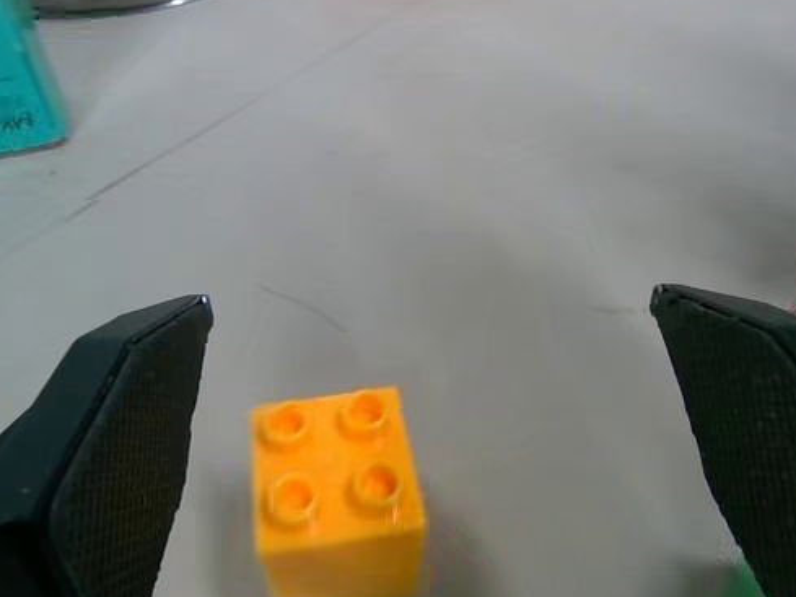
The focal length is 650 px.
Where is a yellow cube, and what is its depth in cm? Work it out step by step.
Pixel: (339, 500)
Opposite edges: (253, 517), (421, 491)
Span in the image = sqrt((421 - 253)^2 + (517 - 491)^2) = 170 px
True span ≈ 3.1 cm
Depth = focal length * true span / span in the image = 650 * 3.1 / 170 = 11.9 cm
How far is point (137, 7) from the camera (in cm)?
35.3
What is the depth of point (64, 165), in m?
0.255
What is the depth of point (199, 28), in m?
0.343
